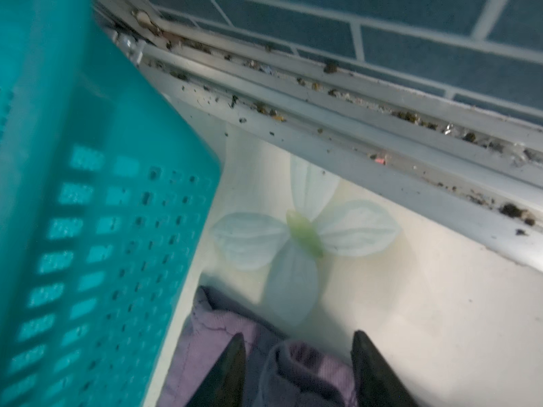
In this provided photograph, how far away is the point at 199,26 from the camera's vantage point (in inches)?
9.69

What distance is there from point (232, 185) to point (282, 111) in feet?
0.220

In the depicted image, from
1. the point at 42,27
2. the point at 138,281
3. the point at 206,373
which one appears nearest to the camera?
the point at 42,27

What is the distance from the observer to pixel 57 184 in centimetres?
6.8

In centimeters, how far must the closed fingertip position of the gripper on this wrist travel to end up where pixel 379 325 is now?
5.4

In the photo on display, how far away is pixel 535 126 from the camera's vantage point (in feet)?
0.414

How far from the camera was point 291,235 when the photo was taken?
140 mm

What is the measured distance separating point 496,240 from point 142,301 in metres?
0.188

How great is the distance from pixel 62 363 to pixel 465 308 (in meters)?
0.170

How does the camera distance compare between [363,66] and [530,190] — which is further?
[363,66]

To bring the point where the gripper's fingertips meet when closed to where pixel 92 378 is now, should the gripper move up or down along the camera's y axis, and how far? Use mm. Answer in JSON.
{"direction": "down", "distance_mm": 21}

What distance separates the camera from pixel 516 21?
0.084m

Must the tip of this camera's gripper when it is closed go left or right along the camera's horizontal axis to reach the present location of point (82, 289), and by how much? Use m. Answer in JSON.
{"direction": "left", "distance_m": 0.075}

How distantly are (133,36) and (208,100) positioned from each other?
4.99 inches

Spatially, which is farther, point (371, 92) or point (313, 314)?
point (371, 92)

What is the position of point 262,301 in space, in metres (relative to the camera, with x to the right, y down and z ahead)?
(-0.005, 0.058, 0.144)

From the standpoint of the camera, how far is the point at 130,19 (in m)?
0.259

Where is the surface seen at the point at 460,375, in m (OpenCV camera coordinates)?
(0.089, 0.076, 0.097)

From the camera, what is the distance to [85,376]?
0.346 ft

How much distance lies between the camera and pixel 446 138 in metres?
0.147

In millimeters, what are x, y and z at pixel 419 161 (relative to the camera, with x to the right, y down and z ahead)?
(91, -24, 132)

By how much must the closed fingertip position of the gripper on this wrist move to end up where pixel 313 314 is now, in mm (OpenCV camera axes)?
(16, 7, 37)

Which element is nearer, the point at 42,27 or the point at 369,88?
the point at 42,27

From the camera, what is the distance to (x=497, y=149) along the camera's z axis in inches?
5.40

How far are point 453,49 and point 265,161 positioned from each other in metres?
0.116

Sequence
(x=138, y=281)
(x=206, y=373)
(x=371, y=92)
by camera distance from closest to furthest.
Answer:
1. (x=138, y=281)
2. (x=206, y=373)
3. (x=371, y=92)

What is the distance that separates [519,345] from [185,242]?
0.585 feet
